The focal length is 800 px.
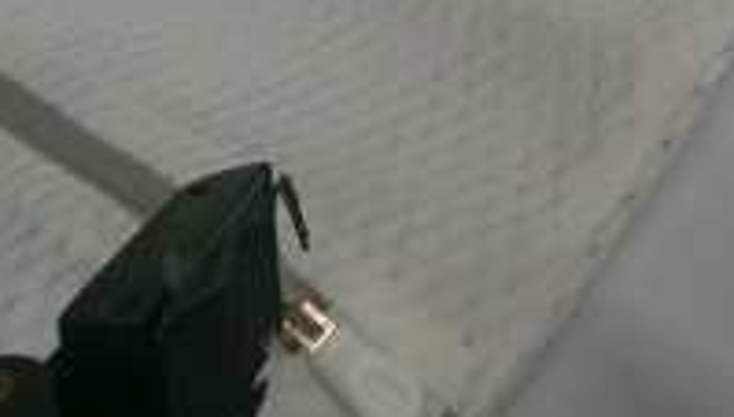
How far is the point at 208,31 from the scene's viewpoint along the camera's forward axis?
180 mm

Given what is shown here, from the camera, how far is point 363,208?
15.1 cm

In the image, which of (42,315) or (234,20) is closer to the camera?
(42,315)

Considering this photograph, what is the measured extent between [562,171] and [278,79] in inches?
2.46

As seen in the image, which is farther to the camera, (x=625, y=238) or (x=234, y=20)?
(x=234, y=20)

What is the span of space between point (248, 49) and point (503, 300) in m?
0.079

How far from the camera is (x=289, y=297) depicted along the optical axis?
14.1cm

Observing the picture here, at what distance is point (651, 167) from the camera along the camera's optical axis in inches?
5.83

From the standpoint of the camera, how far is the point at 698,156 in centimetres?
14.8

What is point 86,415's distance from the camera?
0.074 m

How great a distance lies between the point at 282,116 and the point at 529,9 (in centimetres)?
5.7

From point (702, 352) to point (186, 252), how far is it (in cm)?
9.3

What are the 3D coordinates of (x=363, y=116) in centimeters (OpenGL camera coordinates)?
(0.0, 1.9, -16.2)

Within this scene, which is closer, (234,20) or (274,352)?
(274,352)

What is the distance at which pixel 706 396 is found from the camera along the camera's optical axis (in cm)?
13.0

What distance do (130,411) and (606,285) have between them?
3.62 inches

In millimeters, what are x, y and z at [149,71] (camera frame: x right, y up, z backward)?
(-45, 29, -176)

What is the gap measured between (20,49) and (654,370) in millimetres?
148

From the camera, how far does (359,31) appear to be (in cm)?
17.3

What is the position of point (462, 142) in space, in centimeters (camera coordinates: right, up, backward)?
(1.9, 1.3, -15.6)

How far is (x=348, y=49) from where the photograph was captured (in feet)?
0.562
